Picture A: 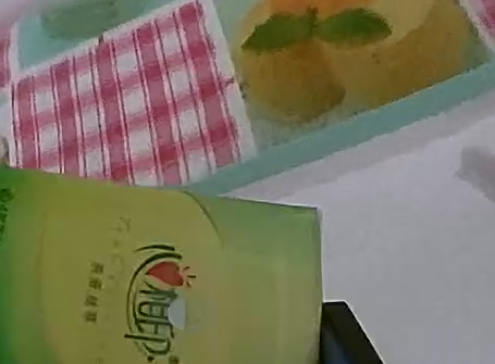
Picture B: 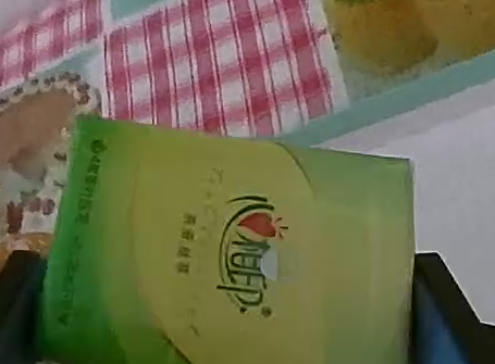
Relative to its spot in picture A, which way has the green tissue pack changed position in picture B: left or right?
right

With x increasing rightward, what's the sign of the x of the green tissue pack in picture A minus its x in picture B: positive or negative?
negative

